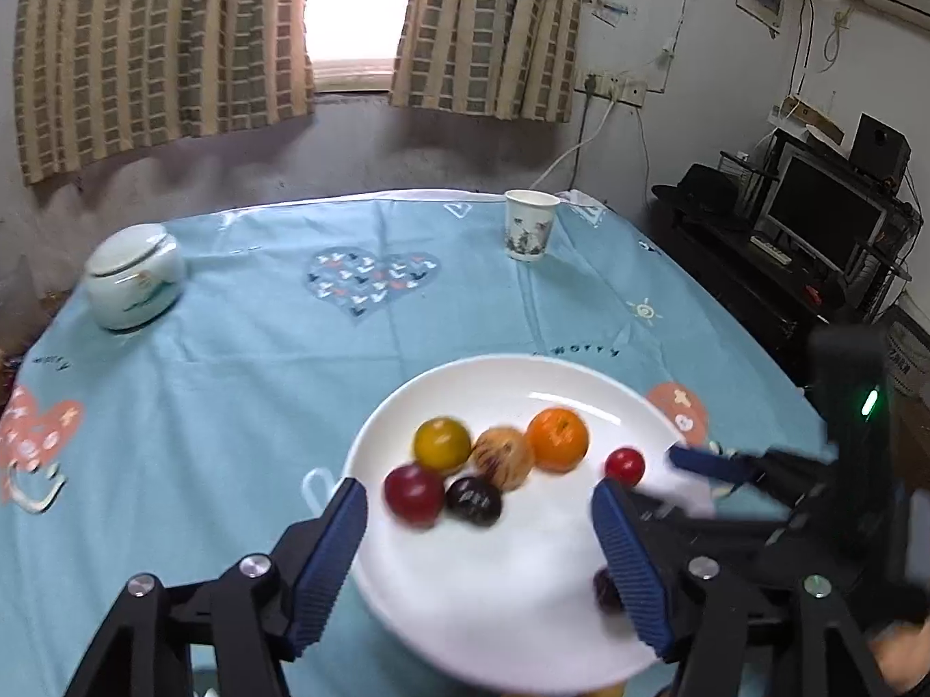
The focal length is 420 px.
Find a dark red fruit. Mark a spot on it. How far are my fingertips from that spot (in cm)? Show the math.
Where the fingertips would meet: at (476, 484), depth ~ 13.1 cm
Dark red fruit: at (411, 488), depth ~ 23.9 cm
Ahead = object depth - fingertip depth = 23.9 - 13.1 = 10.8 cm
Right of the fingertips ~ -3.9 cm
Down from the fingertips ~ 3.2 cm
Total distance = sqrt(ahead**2 + right**2 + down**2) = sqrt(10.8**2 + (-3.9)**2 + 3.2**2) = 11.9 cm
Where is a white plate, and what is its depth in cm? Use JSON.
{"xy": [498, 605], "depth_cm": 22.6}
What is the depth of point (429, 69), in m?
0.783
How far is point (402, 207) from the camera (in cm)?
60.2
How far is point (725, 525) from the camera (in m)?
0.141
